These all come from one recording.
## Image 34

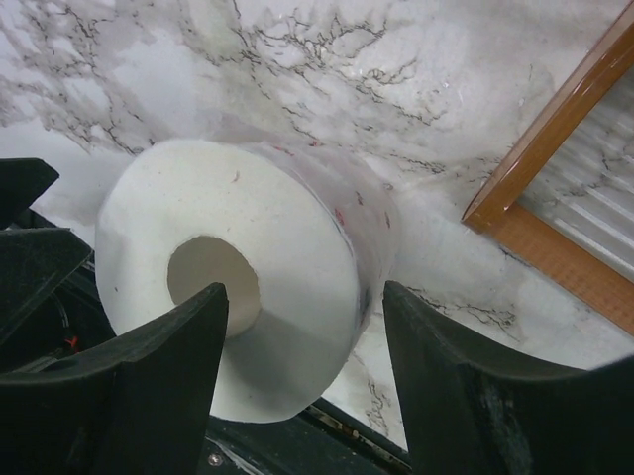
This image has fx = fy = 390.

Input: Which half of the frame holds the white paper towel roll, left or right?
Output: left
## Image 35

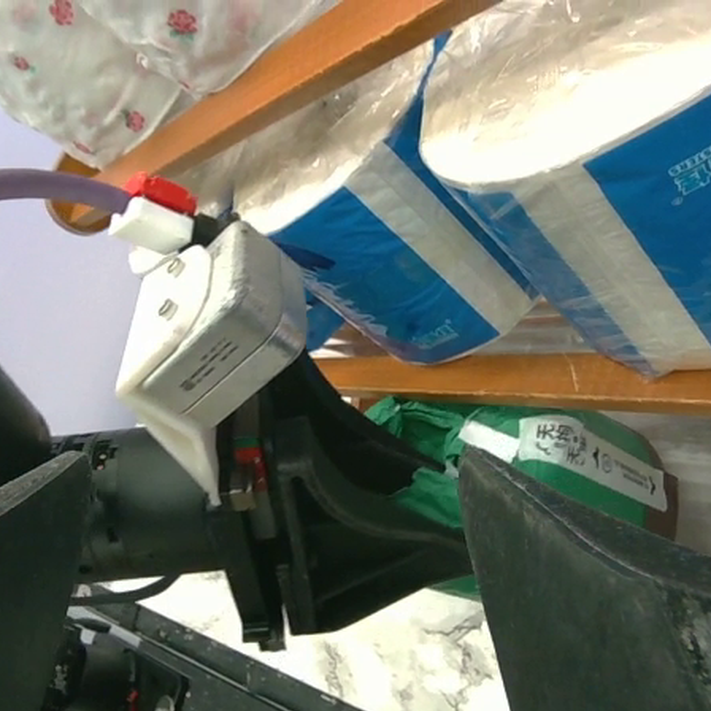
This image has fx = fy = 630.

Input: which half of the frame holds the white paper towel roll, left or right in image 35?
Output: right
